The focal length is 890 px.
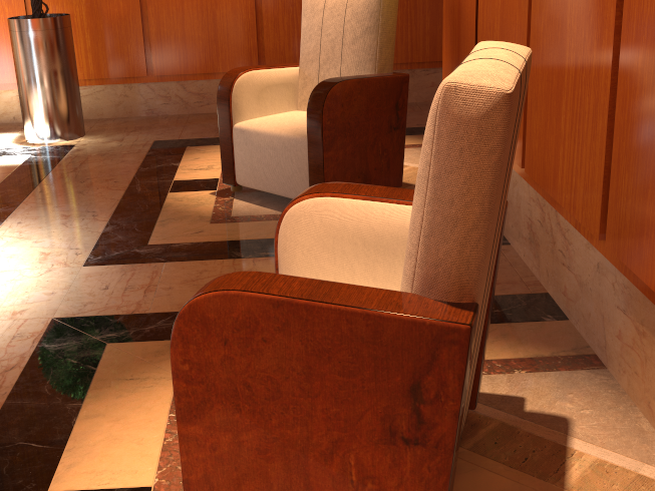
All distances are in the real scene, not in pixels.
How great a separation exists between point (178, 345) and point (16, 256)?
2198 mm

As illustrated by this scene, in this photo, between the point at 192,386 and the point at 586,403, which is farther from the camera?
the point at 586,403

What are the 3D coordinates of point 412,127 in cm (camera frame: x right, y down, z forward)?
(54, -75, 570)

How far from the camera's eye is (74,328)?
292 cm

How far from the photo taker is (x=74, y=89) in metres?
5.71

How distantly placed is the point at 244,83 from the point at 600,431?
8.48 ft

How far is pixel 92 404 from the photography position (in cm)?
242

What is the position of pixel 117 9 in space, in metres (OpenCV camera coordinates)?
(-1.46, -1.65, 6.16)

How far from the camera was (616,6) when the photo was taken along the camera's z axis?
2251mm

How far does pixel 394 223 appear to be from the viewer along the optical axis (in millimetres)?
2122

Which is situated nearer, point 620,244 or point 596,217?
point 620,244

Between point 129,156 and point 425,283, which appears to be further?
point 129,156

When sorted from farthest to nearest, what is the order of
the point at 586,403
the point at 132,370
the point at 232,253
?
the point at 232,253, the point at 132,370, the point at 586,403

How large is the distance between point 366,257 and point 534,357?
74 cm

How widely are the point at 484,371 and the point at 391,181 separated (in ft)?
5.83

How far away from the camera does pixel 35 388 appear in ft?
8.27

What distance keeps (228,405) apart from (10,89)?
528 cm

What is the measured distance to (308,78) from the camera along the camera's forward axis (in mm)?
4372

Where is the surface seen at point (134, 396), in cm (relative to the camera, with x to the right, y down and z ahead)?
(-54, 42, 246)

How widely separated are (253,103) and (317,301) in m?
2.86

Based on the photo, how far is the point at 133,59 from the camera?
20.6ft

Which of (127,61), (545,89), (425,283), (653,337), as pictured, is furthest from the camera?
(127,61)

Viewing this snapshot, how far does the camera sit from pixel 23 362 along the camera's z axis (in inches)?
106
